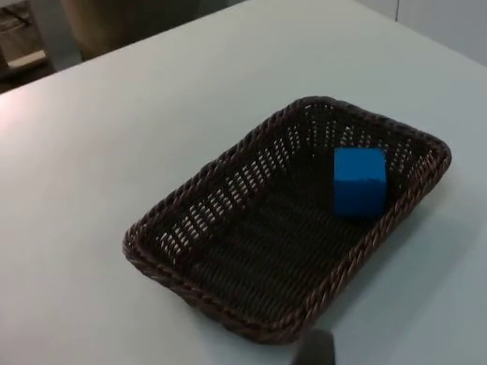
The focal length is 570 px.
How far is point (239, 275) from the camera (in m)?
0.537
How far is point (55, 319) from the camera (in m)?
0.516
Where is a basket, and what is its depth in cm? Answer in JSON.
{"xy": [393, 215], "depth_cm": 50.2}
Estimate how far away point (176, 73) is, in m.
0.797
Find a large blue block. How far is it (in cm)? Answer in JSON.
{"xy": [360, 179], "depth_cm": 54.1}
